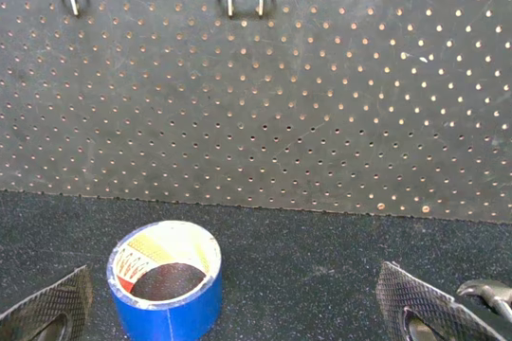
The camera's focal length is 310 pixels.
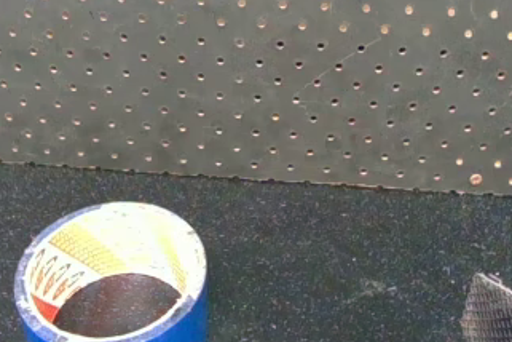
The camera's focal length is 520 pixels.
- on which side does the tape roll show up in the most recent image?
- Left
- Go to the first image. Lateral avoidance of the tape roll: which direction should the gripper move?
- Right
